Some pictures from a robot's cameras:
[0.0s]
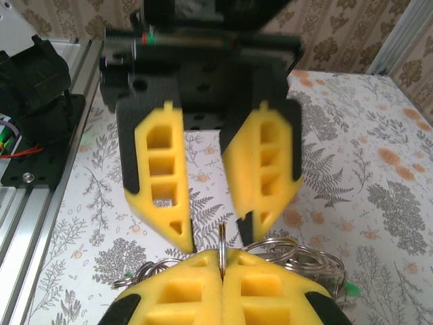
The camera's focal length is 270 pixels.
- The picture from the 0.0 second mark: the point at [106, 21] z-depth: 23.4 inches
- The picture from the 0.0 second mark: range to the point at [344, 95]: 23.7 inches
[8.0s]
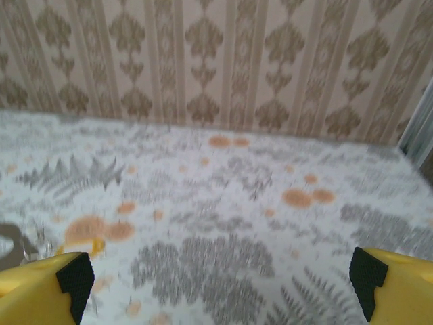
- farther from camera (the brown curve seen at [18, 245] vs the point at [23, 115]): the point at [23, 115]
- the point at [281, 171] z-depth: 16.8 inches
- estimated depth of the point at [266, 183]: 15.8 inches
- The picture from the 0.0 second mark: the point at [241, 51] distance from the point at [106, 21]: 23.4 inches
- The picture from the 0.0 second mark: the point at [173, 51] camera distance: 4.6 inches
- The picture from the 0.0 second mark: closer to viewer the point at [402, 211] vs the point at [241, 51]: the point at [241, 51]
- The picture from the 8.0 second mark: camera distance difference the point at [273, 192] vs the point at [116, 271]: 4.3 inches
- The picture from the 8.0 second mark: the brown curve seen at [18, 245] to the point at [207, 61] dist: 15.7 inches
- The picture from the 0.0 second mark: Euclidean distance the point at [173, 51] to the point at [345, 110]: 21.3 inches
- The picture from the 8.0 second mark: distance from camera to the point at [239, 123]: 22.0 inches
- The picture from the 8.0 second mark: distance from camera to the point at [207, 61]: 19.3 inches
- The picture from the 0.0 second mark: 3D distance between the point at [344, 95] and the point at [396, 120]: 4.7 inches
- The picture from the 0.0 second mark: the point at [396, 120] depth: 22.3 inches
